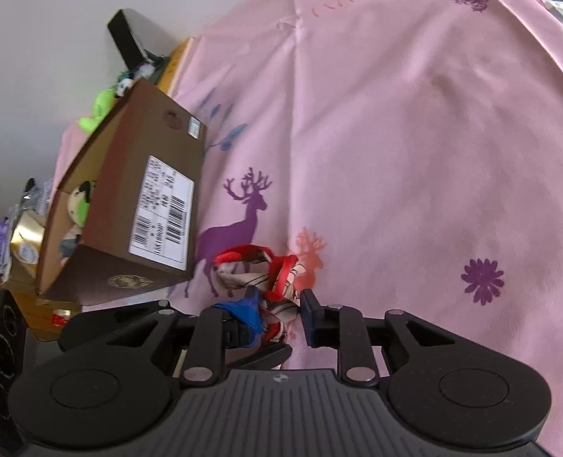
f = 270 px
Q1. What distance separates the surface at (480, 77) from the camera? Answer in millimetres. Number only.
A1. 142

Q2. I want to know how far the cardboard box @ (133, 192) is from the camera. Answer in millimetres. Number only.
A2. 208

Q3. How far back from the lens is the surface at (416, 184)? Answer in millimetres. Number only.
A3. 156

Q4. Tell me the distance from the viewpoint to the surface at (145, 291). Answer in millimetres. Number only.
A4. 257

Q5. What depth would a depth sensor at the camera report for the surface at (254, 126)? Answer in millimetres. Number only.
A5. 263

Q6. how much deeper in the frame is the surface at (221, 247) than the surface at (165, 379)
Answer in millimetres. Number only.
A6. 183

